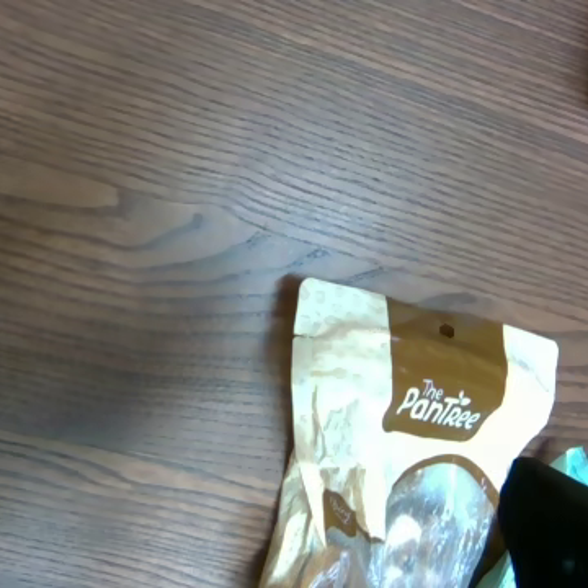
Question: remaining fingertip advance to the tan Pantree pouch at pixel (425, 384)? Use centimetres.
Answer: 12.3 centimetres

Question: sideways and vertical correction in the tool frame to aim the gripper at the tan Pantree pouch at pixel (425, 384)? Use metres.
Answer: right 0.084 metres, then down 0.067 metres

